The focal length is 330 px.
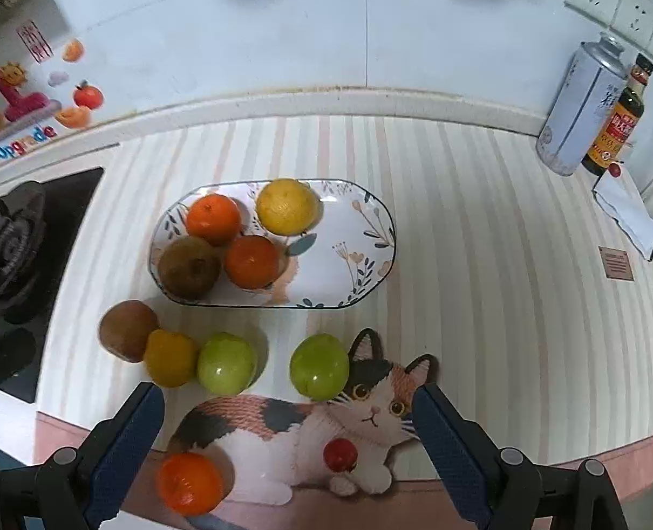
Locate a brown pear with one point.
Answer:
(189, 269)

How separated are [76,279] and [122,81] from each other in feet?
1.022

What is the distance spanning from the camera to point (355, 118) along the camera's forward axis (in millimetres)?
467

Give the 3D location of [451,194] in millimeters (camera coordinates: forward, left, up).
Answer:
(401, -161, 91)

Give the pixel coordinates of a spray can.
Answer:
(578, 108)

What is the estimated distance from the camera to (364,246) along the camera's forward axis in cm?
36.1

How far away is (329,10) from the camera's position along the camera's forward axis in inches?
12.74

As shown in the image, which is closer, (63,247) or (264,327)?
(264,327)

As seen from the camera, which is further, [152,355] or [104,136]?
[104,136]

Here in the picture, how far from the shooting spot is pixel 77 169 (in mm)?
474

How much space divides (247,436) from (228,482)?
53 millimetres

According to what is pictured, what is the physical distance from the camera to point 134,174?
0.447m

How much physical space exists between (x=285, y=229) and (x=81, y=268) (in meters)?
0.304

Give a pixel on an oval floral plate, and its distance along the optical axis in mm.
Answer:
(354, 263), 353 mm

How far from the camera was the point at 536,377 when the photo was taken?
0.298m

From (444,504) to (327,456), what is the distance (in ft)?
0.434

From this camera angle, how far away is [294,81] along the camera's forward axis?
0.432 metres

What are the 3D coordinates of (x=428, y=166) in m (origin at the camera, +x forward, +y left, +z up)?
(0.422, -0.138, 0.132)

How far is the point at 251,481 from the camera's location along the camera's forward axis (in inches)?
10.42

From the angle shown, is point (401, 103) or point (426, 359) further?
point (401, 103)

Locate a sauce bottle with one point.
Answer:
[616,124]

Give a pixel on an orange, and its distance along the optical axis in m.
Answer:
[189, 483], 0.224 m

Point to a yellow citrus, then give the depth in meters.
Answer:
[287,206], 0.326 meters
